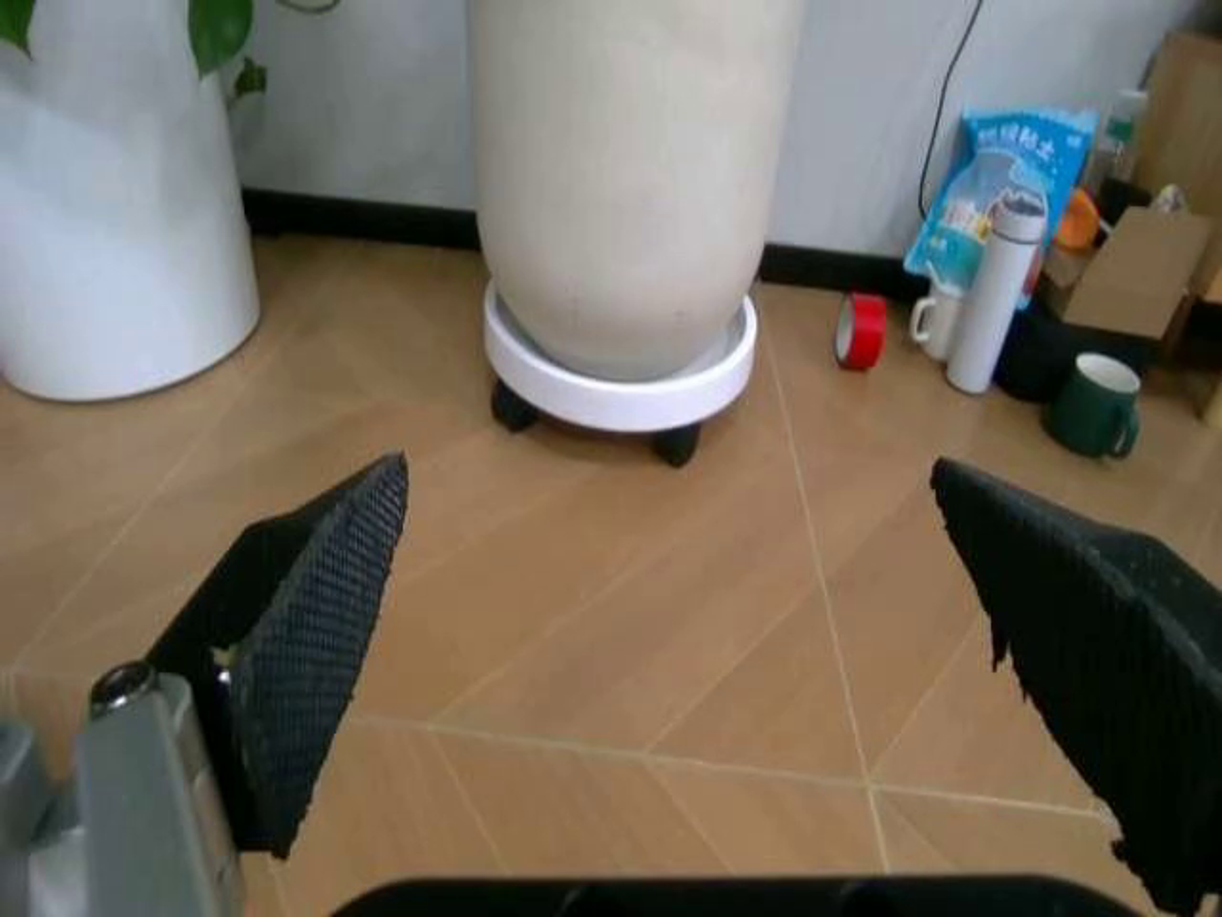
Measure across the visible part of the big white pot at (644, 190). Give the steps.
Actual size: about 35.1 cm
Opposite edges: (478, 190), (772, 190)
Size in the image = 772 - 478 = 294 px
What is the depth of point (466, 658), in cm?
62.3
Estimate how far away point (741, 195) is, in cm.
68.2
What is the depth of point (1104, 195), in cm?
99.8
